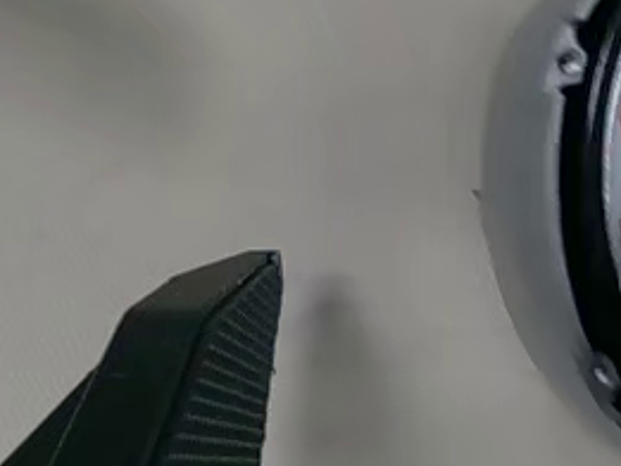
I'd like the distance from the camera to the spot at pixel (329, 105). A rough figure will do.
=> 5 in.
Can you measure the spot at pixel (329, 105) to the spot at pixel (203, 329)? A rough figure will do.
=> 2 in.
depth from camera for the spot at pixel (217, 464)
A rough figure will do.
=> 3 in.
